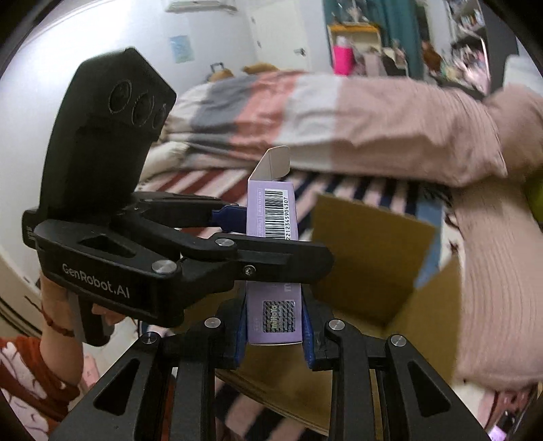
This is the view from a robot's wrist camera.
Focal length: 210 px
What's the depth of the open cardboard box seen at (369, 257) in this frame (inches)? The depth is 7.8 inches.
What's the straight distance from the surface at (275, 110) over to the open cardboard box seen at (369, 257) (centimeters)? Best guess: 50.9 centimeters.
